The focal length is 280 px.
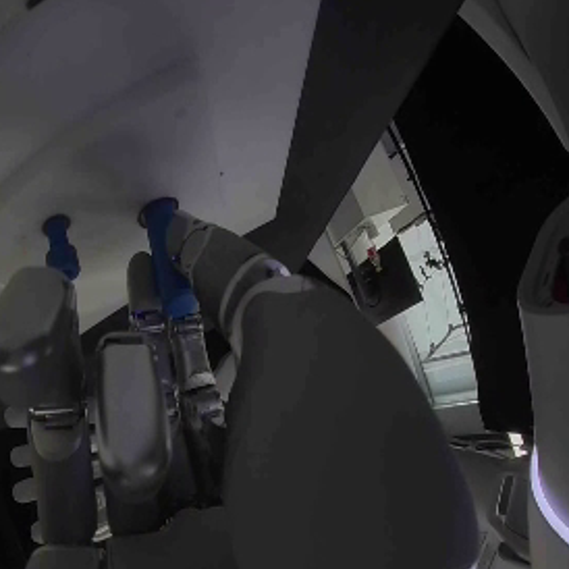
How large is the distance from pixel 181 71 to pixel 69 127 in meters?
0.04

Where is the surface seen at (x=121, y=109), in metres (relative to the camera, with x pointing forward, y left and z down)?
(0.076, 0.050, -0.048)

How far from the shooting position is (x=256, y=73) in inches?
4.06

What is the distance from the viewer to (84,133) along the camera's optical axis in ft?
0.24

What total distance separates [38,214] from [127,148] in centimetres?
4.0

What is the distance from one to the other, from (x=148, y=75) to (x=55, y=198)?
0.162 ft

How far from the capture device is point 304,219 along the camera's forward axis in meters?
0.31

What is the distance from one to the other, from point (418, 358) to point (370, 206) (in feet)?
10.16

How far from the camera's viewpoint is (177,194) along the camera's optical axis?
133 mm

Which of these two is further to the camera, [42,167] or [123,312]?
[123,312]

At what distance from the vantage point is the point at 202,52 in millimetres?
81

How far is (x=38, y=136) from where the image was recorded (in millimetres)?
61

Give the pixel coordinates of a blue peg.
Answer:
(163, 252)

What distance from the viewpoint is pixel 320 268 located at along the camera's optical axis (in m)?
1.60

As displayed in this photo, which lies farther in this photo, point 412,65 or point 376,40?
point 412,65

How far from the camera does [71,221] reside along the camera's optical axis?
95 mm

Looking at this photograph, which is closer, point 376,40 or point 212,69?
point 212,69

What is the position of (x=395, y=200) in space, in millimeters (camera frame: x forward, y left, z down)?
(1664, -683, -424)
